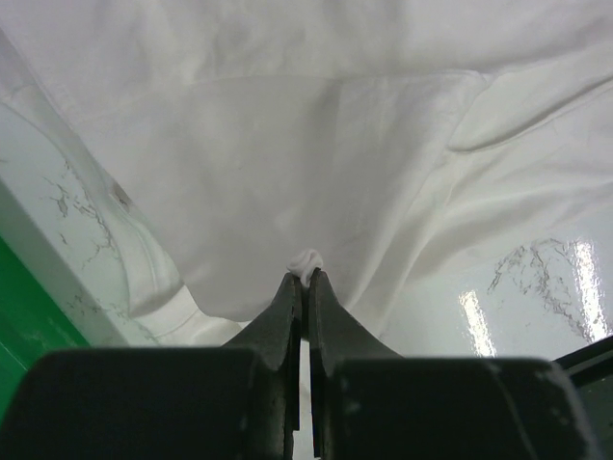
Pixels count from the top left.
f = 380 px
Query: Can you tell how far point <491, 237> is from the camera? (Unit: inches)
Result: 10.0
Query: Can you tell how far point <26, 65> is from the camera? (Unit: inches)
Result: 7.9
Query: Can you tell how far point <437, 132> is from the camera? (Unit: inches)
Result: 7.8
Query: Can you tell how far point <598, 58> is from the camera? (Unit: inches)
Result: 8.8
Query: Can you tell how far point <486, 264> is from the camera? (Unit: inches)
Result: 10.7
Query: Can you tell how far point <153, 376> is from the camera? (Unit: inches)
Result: 1.3
